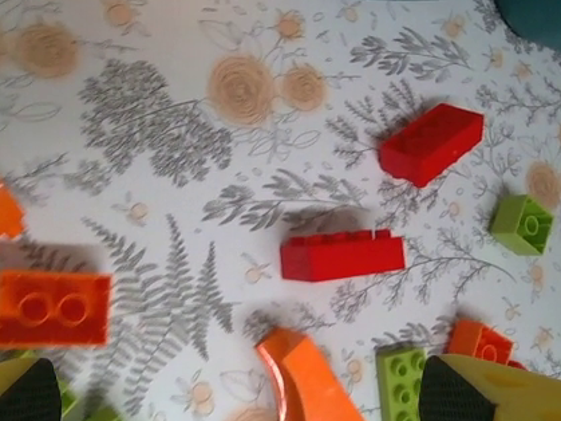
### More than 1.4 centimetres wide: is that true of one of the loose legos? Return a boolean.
True

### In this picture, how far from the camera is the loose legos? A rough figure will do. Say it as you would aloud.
Twenty-eight centimetres.

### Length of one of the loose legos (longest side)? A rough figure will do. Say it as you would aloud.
Seven centimetres.

